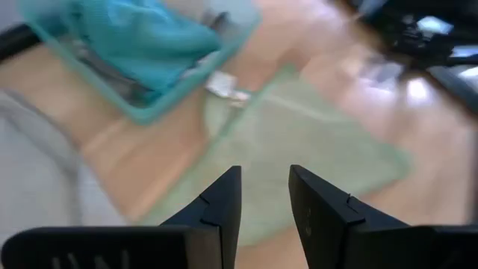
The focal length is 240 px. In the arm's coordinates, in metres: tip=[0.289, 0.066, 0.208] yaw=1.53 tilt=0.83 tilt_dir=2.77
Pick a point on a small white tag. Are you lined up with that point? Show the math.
Small white tag: at (223, 85)
Going straight down, the gripper lands at: (190, 221)
Gap right in the picture ≈ 0.033 m
Gap up in the picture ≈ 0.205 m
Picture right, in the arm's axes = (cos(yaw), sin(yaw)) = (cos(1.53), sin(1.53)) = (0.041, 0.999)
Picture up, in the arm's axes = (-sin(yaw), cos(yaw)) = (-0.999, 0.041)
Move = gap right · picture right + gap up · picture up = 0.033 · (0.041, 0.999) + 0.205 · (-0.999, 0.041) = (-0.203, 0.041) m
New position = tip + move = (0.289, 0.066) + (-0.203, 0.041) = (0.086, 0.107) m
Length of the move = √((-0.203)² + 0.041²) = 0.207 m
Lined up (within 0.02 m)? 0.207 ≥ 0.02, so no
